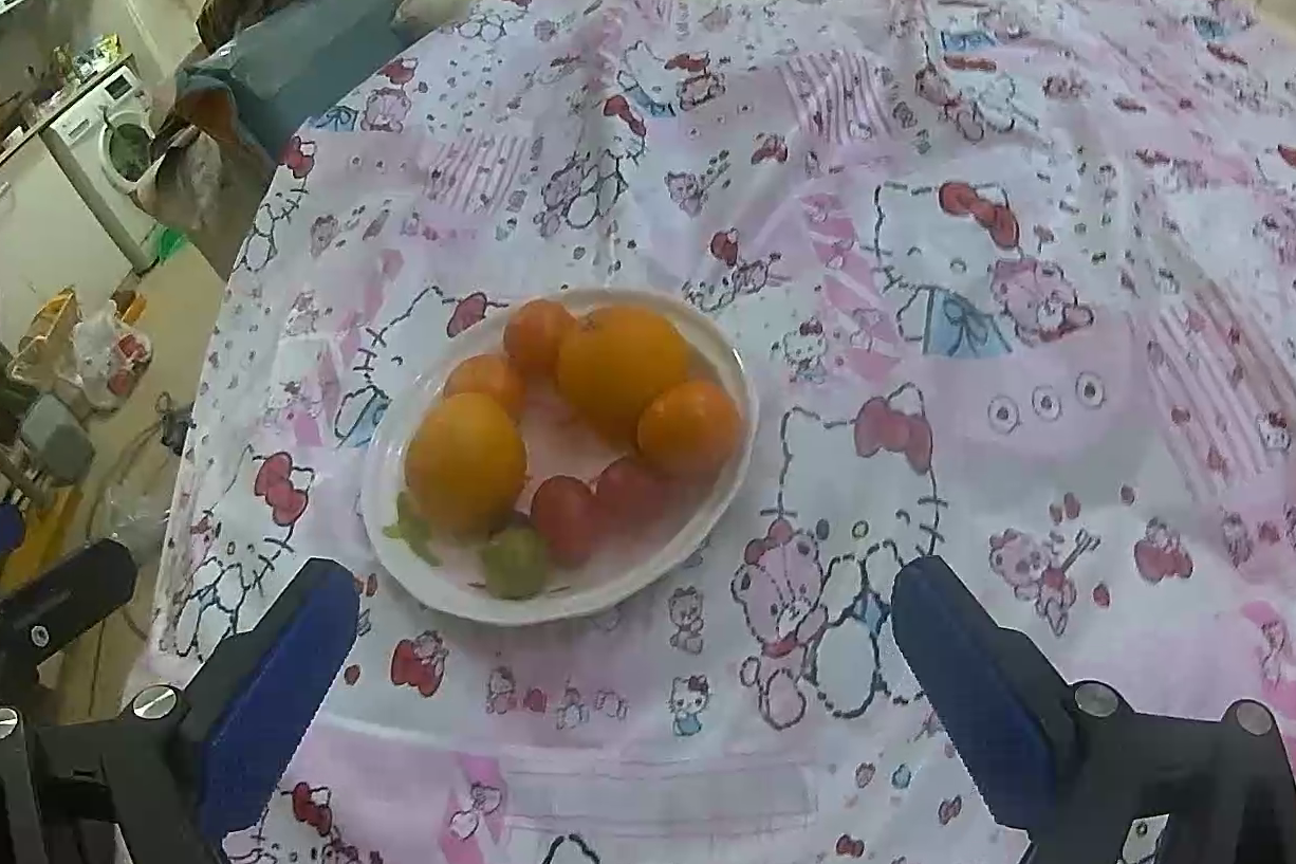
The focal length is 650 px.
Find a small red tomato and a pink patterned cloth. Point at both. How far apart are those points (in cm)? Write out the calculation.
Small red tomato: pixel (565, 513), depth ≈ 27.2 cm
Pink patterned cloth: pixel (1087, 302), depth ≈ 26.1 cm
Gap in the image plane ≈ 27.0 cm
Depth gap = 27.2 − 26.1 = 1.1 cm
Total distance = √(gap in the image plane² + depth gap²) = √(27.0² + 1.1²) = 27.0 cm
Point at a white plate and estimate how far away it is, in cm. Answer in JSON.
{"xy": [558, 445], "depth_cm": 32.9}
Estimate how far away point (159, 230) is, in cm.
222.5
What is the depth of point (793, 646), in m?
0.219
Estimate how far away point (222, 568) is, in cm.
30.5
